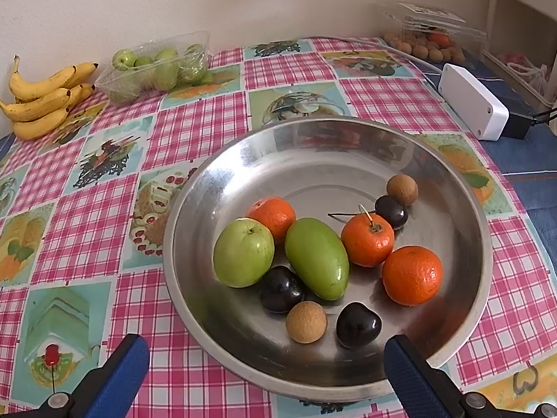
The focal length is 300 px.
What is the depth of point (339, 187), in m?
0.243
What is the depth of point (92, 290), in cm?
22.7
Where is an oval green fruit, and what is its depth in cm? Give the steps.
Pixel: (318, 257)
Edges: (292, 224), (345, 289)
Apparent size = √((345 − 292)² + (289 − 224)²) = 84 px
Actual size ≈ 5.3 cm
Distance from the camera = focal length × actual size / apparent size = 300 × 5.3 / 84 = 18.9 cm
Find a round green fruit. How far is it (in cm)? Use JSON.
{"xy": [244, 252], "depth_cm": 17.1}
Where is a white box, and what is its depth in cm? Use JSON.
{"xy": [472, 100], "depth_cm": 24.7}
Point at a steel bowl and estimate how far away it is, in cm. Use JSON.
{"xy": [315, 147], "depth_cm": 25.8}
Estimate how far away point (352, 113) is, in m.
0.298
